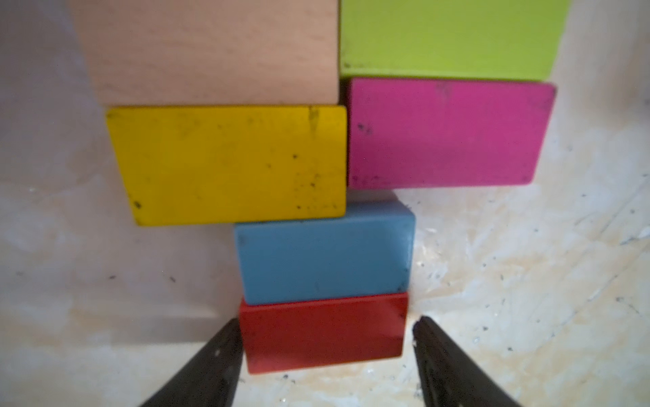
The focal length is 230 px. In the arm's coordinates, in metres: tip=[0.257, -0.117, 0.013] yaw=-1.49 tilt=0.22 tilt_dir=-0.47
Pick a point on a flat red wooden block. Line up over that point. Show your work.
Flat red wooden block: pixel (324, 335)
Going straight down, the gripper lands at: (329, 330)
Error right in the image ≈ -0.002 m
Error up in the image ≈ 0.007 m (measured parallel to the ground, though from here the point appears below the landing spot)
Image right, in the arm's axes = (cos(yaw), sin(yaw)) = (cos(-1.49), sin(-1.49)) = (0.081, -0.997)
Image up, in the arm's axes = (-sin(yaw), cos(yaw)) = (0.997, 0.081)
Move = error right × image right + error up × image up = -0.002 × (0.081, -0.997) + 0.007 × (0.997, 0.081) = (0.007, 0.003) m
New position = tip + move = (0.257, -0.117) + (0.007, 0.003) = (0.264, -0.114) m
Distance to move = √(0.007² + 0.003²) = 0.008 m
Already lined up (within 0.02 m)? 0.008 < 0.02, so yes
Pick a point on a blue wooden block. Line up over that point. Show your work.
Blue wooden block: pixel (324, 258)
Going straight down, the gripper lands at: (329, 330)
Error right in the image ≈ -0.002 m
Error up in the image ≈ 0.036 m
Image right, in the arm's axes = (cos(yaw), sin(yaw)) = (cos(-1.49), sin(-1.49)) = (0.081, -0.997)
Image up, in the arm's axes = (-sin(yaw), cos(yaw)) = (0.997, 0.081)
Move = error right × image right + error up × image up = -0.002 × (0.081, -0.997) + 0.036 × (0.997, 0.081) = (0.036, 0.005) m
New position = tip + move = (0.257, -0.117) + (0.036, 0.005) = (0.293, -0.112) m
Distance to move = √(0.036² + 0.005²) = 0.036 m
Already lined up (within 0.02 m)? 0.036 ≥ 0.02, so no
